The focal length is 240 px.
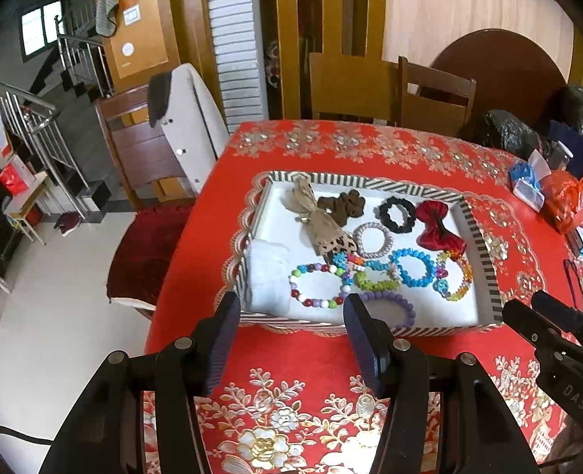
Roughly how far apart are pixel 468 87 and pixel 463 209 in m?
0.837

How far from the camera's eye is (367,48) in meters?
0.705

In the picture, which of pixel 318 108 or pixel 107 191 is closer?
pixel 318 108

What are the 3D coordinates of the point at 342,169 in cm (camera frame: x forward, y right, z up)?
(42.5, 9.5, 12.6)

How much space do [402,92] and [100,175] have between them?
2.326m

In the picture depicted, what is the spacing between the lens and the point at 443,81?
668 millimetres

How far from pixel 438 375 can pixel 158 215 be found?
0.962 meters

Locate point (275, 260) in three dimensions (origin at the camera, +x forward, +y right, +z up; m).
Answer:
(0.257, -0.017, -0.026)

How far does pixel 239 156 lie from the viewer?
464 mm

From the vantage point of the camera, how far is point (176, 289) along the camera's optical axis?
0.280 meters

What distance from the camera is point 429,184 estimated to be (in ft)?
1.312

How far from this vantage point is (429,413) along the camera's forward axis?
6.76 inches

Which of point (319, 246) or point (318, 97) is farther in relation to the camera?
point (318, 97)

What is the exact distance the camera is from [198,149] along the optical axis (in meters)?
0.746

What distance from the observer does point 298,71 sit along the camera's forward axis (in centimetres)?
83.5

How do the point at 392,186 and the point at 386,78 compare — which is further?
the point at 386,78

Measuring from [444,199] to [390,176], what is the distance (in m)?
0.115

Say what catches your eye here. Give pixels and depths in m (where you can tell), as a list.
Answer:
- silver bracelet (373, 241)
- green bracelet (375, 285)
- red satin bow (439, 229): 0.307 m
- black scrunchie (396, 215): 0.344 m
- tray (483, 256): 0.260 m
- tan leopard-print bow (321, 225): 0.298 m
